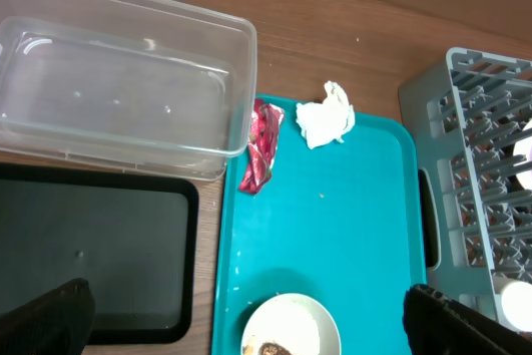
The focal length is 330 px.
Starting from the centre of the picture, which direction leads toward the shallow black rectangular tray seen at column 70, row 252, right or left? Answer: Left.
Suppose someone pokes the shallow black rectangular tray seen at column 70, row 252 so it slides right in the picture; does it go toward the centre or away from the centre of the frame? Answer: Toward the centre.
